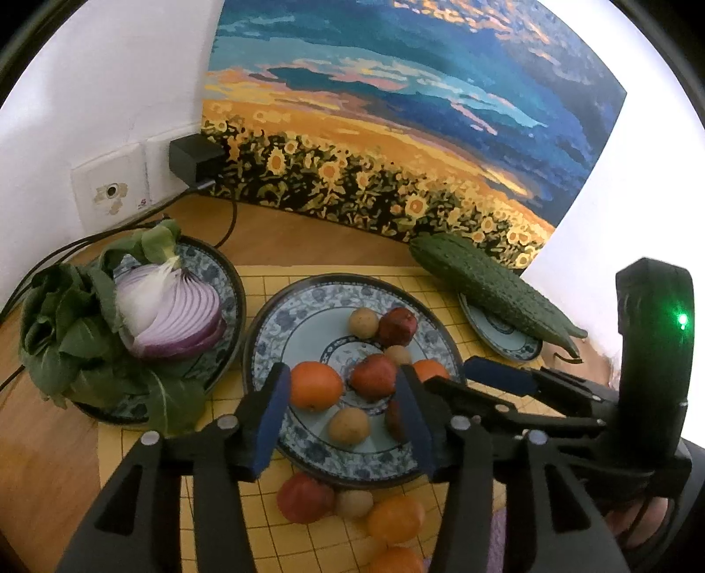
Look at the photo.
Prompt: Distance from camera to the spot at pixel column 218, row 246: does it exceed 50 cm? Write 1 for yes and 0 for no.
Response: 0

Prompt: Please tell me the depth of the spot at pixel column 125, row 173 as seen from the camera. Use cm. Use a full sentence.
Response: Seen from the camera, the spot at pixel column 125, row 173 lies at a depth of 20.0 cm.

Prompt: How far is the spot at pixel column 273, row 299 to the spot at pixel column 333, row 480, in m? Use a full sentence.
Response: distance from the spot at pixel column 273, row 299 to the spot at pixel column 333, row 480 is roughly 0.137 m

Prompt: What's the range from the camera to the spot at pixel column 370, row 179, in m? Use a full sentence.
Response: The z-distance from the camera to the spot at pixel column 370, row 179 is 0.288 m.

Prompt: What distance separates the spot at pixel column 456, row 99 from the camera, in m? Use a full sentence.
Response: Measured from the camera, the spot at pixel column 456, row 99 is 0.204 m away.

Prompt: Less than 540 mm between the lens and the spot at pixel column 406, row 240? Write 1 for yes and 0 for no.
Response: 1

